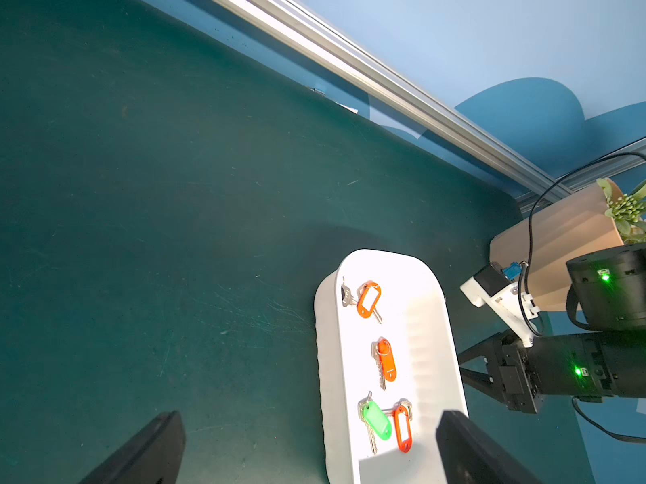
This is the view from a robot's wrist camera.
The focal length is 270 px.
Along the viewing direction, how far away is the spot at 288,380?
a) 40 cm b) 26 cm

b

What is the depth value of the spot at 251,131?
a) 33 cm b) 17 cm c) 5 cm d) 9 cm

a

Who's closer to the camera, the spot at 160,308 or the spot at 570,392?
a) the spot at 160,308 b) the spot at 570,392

a

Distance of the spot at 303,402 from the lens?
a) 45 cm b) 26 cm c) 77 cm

b

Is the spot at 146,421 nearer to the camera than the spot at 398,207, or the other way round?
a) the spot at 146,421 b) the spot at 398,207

a

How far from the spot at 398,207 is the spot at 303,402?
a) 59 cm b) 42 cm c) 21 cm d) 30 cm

d

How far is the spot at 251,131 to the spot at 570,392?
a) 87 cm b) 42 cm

b

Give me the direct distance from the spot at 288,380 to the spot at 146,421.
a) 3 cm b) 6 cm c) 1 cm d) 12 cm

d

